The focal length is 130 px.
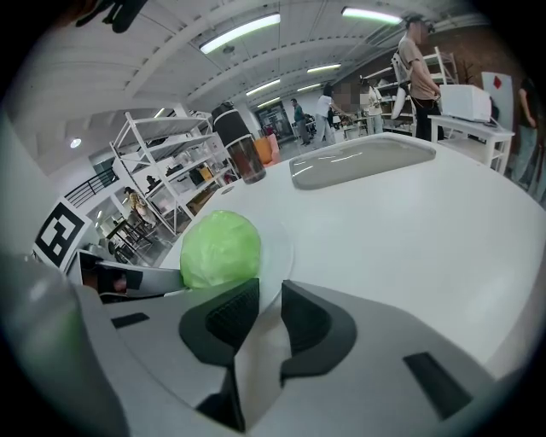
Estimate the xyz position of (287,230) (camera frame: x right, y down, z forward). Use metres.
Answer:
(0.022, 0.021, 0.176)

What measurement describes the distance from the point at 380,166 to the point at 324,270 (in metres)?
0.249

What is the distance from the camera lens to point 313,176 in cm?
27.3

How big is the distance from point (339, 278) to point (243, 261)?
8.8 cm

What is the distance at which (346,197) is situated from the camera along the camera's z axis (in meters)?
0.180

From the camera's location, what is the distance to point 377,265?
0.305 ft

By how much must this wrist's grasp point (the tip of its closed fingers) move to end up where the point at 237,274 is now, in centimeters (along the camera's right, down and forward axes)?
(-2.4, 0.0, 0.3)

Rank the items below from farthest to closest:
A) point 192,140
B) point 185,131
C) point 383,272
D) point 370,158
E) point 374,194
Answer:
1. point 185,131
2. point 192,140
3. point 370,158
4. point 374,194
5. point 383,272

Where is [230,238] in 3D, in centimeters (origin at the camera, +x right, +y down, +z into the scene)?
(-3.8, 2.1, 11.5)

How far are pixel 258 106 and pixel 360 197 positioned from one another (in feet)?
22.856

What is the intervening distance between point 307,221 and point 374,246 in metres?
0.089

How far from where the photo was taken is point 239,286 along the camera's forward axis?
0.089m

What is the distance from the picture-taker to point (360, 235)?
12.4 cm

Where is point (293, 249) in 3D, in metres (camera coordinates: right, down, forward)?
(0.026, 0.040, 0.147)

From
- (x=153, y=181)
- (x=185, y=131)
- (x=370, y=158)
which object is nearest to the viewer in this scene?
(x=370, y=158)

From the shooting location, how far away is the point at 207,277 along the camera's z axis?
10.5cm

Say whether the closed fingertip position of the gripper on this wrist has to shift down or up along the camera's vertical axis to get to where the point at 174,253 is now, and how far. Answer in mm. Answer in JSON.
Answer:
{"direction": "down", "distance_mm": 37}

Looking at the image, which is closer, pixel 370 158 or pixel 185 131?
pixel 370 158

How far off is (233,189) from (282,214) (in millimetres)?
305

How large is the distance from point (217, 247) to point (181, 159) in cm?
241.7

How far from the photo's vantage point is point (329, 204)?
0.184 metres

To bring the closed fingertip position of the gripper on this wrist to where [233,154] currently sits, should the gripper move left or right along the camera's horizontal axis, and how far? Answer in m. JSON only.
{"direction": "left", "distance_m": 0.109}

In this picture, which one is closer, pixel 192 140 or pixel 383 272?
pixel 383 272

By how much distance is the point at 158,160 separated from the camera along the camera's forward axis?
162.1cm

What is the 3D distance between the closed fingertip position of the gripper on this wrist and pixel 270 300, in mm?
28

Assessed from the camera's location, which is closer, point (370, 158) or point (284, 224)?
point (284, 224)

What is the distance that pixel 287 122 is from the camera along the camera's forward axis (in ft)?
17.621
